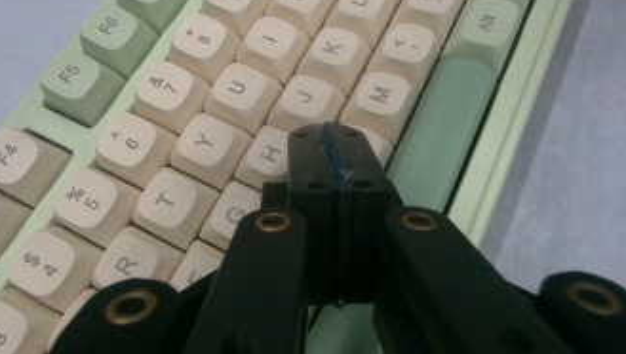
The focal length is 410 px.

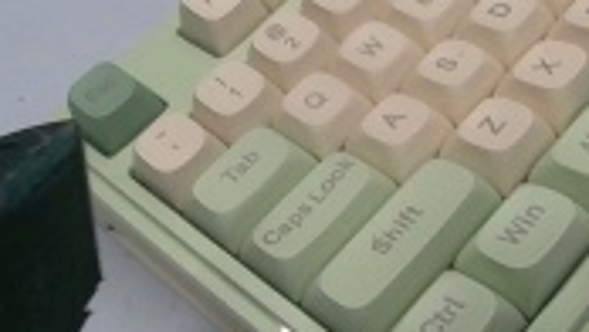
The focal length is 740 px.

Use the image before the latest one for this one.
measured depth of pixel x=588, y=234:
4.9 inches
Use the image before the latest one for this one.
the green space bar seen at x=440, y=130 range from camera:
4.4 inches
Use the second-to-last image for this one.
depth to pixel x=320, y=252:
3.3 inches
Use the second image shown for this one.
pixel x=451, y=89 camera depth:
6.2 inches
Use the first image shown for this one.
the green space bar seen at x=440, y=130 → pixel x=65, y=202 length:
3.9 inches
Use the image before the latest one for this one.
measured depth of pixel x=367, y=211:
3.2 inches
